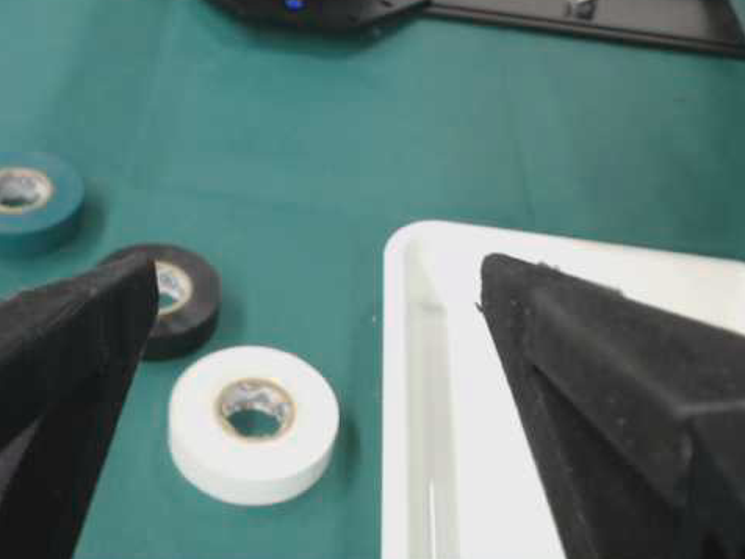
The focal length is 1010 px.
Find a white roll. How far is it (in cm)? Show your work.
Pixel: (201, 429)
Edges: (168, 425), (338, 425)
Apparent span = 338 - 168 = 170 px
True span ~ 7.6 cm
Depth = focal length * true span / apparent span = 1010 * 7.6 / 170 = 45.2 cm
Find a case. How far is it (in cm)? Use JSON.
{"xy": [398, 321], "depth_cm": 47.9}
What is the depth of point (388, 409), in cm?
43.8
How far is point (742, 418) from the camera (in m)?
0.086
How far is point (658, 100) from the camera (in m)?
0.761
